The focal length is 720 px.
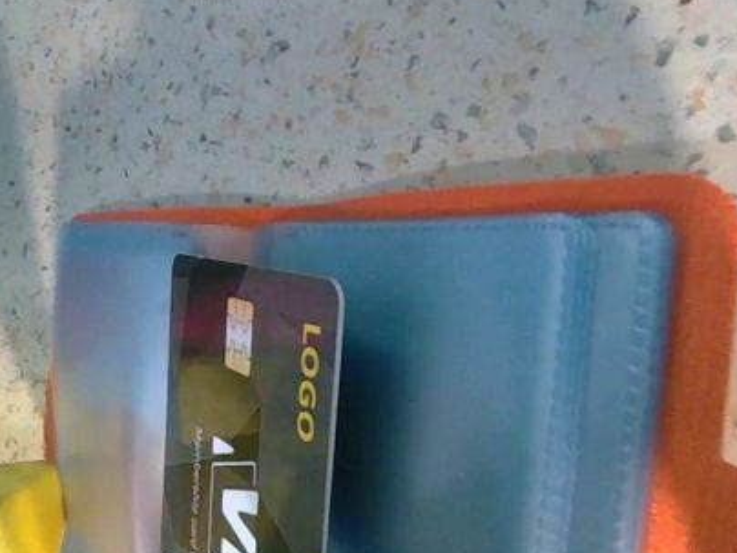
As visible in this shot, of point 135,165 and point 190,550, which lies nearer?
point 190,550

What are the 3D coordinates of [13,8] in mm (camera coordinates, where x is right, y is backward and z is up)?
(-104, -209, 79)

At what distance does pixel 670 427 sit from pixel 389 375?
36 millimetres

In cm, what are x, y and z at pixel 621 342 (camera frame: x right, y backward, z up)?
(3.0, -8.7, -0.8)

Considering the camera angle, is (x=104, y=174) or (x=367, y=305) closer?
(x=367, y=305)

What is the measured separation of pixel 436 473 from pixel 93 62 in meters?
0.141

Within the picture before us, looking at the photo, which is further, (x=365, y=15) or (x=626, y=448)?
(x=365, y=15)

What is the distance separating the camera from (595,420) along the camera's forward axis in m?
0.087

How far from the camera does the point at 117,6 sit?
17.5cm

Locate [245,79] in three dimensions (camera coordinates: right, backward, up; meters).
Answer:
(-0.025, -0.144, 0.039)

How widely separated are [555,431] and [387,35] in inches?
2.84

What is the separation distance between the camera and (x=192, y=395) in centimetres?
11.5

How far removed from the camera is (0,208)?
0.203m

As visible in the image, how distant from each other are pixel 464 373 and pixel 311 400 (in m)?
0.020

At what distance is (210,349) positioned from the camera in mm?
111

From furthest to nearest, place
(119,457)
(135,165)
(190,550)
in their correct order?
1. (135,165)
2. (119,457)
3. (190,550)

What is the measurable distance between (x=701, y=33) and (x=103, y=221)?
120 mm

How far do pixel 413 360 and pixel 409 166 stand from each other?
3.6 cm

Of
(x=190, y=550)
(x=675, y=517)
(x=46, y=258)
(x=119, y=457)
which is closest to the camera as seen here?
(x=675, y=517)

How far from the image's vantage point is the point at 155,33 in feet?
0.538

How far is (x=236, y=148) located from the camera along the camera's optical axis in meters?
0.143

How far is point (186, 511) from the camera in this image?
0.114m

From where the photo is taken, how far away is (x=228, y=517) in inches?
4.13
